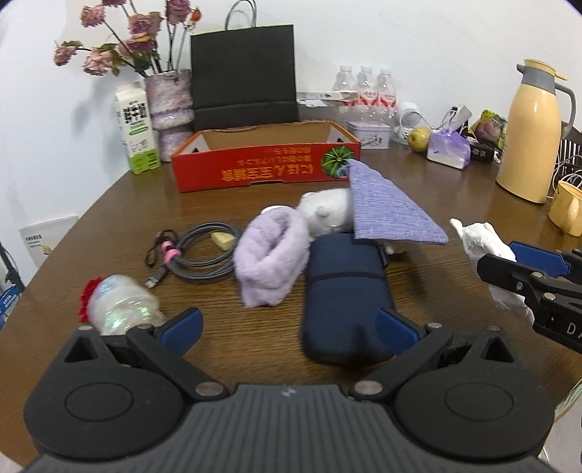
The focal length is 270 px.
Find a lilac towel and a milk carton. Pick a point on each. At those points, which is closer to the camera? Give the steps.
Lilac towel: pixel (271, 253), depth ≈ 21.3 cm
Milk carton: pixel (134, 122), depth ≈ 52.2 cm
Compare the depths: 21.3 < 52.2
Answer: lilac towel
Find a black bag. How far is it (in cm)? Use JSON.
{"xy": [243, 71], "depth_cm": 53.8}
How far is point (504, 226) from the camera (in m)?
0.33
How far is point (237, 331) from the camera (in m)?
0.21
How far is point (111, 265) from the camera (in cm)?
28.6
